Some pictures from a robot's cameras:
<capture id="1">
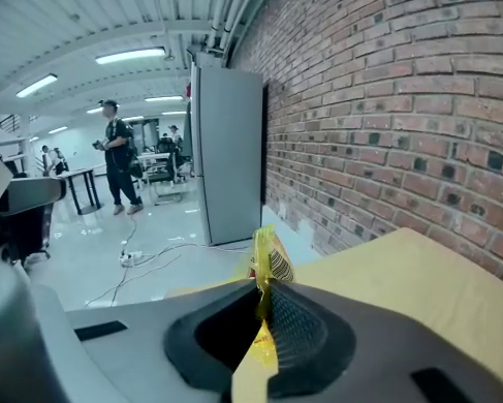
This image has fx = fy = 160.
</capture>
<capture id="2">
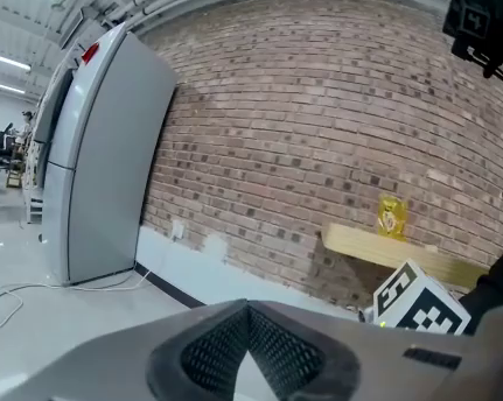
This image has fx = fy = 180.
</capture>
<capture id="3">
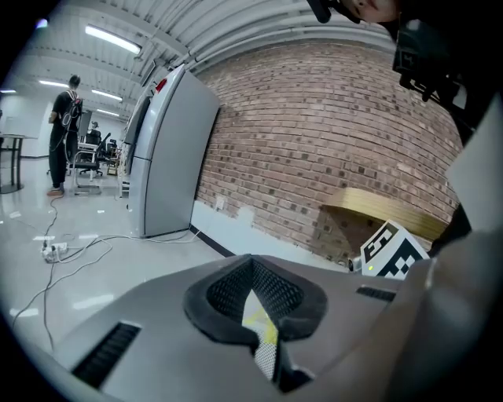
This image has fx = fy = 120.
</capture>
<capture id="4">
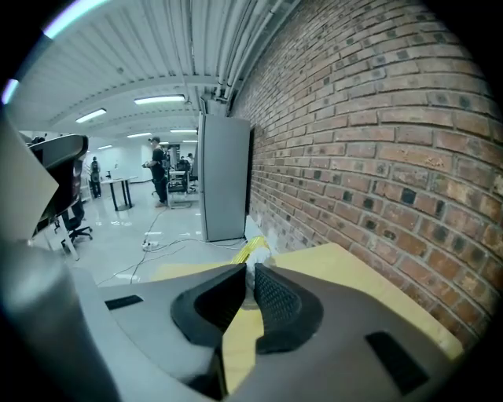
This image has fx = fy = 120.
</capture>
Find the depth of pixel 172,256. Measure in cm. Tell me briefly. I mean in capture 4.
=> The depth of pixel 172,256 is 114 cm.
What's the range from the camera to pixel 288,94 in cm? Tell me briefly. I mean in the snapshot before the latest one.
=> From the lens, pixel 288,94 is about 78 cm away.
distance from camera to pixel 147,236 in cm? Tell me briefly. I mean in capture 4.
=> Pixel 147,236 has a depth from the camera of 139 cm.
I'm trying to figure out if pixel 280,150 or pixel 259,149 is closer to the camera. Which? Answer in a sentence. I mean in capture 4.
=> Comparing pixel 280,150 and pixel 259,149, the smaller distance from the camera belongs to pixel 280,150.
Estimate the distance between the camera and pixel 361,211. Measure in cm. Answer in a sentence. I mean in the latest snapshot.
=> The estimated depth of pixel 361,211 from the camera is 33 cm.
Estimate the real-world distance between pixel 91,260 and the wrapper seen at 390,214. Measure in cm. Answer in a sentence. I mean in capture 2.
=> A string stretched from pixel 91,260 to the wrapper seen at 390,214 would measure 137 cm.
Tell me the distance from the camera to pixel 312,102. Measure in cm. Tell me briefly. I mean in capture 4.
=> The scene depth at pixel 312,102 is 46 cm.
